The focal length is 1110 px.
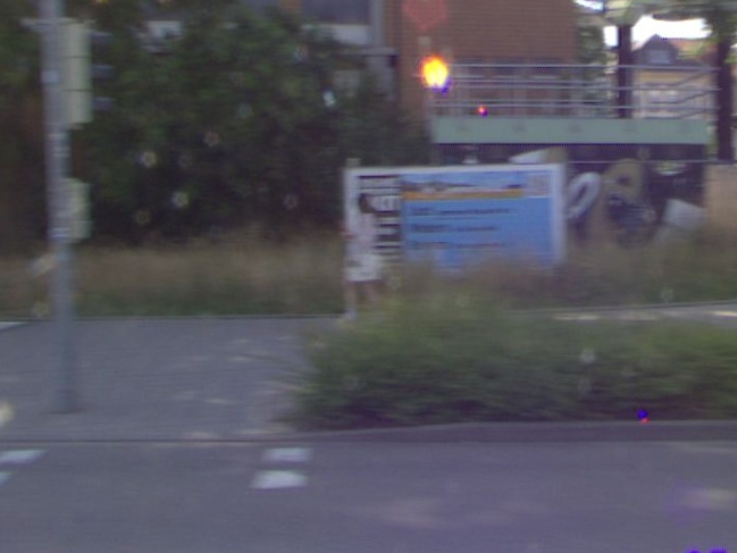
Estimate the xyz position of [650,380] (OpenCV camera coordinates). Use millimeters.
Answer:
(2082, 747, 8060)

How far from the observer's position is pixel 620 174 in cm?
1850

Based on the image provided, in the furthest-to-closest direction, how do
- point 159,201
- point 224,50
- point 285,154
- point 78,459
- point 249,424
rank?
1. point 159,201
2. point 285,154
3. point 224,50
4. point 249,424
5. point 78,459

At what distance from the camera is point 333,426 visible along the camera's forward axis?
8.59m

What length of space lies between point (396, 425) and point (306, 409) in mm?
721

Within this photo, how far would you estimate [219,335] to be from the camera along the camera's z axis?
45.0 ft

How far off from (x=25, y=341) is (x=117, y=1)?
6.70 metres

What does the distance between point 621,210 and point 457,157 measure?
290 cm

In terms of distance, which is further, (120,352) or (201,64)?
(201,64)

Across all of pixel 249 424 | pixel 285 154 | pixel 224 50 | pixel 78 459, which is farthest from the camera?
pixel 285 154

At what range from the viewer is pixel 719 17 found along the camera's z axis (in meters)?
8.06

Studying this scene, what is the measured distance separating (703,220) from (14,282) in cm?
1163

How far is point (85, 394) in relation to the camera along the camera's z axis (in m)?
10.6

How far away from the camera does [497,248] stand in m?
17.5

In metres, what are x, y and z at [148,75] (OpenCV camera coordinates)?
(-3.46, -3.12, 18.71)

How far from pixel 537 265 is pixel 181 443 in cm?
860

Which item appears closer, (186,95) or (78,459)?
(78,459)

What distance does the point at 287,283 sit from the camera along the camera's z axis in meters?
16.5

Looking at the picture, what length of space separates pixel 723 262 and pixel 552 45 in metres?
30.6

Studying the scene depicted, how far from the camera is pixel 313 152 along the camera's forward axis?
87.1ft

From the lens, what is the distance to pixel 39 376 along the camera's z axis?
1161 cm

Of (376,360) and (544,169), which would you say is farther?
(544,169)

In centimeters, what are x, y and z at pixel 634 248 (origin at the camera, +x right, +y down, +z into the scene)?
(409, -41, 1679)
